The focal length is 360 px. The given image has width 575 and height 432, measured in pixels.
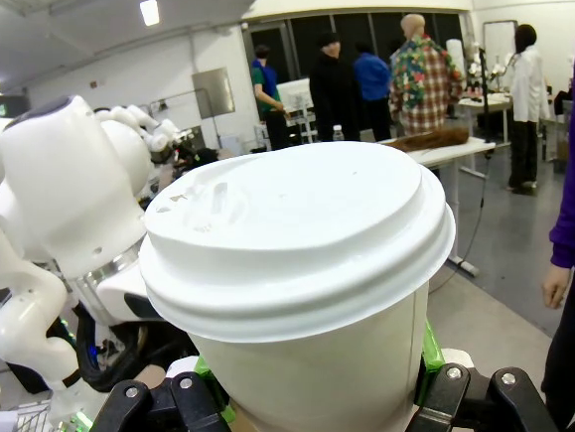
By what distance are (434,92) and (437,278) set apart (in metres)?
1.282

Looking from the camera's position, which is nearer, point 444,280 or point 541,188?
point 444,280

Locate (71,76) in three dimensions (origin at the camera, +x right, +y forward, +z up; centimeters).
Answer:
(-371.7, 515.2, 241.9)

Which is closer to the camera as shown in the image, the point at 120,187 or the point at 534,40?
the point at 120,187

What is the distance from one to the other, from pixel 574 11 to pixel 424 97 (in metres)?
3.752

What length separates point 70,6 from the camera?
230.9cm

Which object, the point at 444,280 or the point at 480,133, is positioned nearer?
the point at 444,280

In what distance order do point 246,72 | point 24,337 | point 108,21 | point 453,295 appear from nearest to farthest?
point 24,337, point 453,295, point 108,21, point 246,72

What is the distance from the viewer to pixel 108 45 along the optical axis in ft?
16.171

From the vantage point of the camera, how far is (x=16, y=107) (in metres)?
4.664

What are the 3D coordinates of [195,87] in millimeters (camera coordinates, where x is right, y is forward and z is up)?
(-1587, 5852, 2204)

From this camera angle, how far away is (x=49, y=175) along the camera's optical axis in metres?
0.216

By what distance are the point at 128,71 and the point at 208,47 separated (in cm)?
143.3

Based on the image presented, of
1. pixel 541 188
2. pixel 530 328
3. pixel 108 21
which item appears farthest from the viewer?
pixel 108 21

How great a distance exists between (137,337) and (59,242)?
0.092 meters

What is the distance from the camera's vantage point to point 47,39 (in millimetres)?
3231

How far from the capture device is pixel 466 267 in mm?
2240

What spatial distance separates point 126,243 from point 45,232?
64mm

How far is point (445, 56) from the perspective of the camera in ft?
7.465

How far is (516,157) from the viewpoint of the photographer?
10.489 ft

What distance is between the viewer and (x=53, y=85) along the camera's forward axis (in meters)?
5.075

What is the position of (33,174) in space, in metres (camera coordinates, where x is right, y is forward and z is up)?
(-0.180, 0.212, 0.031)

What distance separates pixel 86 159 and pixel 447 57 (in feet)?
8.817
